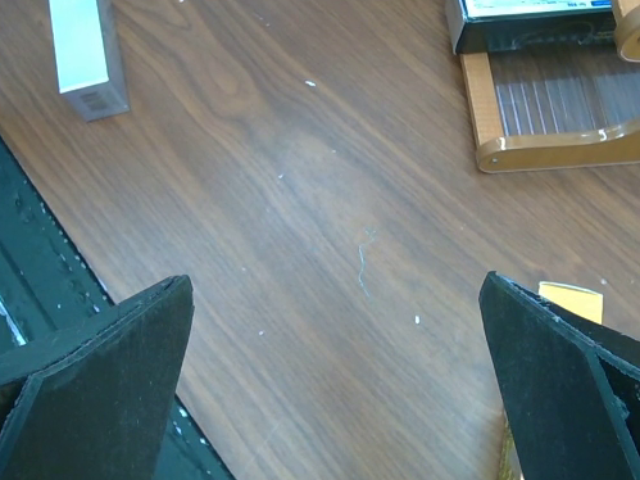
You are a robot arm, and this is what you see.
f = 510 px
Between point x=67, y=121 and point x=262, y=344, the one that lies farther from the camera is point x=67, y=121.
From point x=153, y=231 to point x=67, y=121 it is 12.9 centimetres.
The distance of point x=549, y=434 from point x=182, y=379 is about 29.8 centimetres.
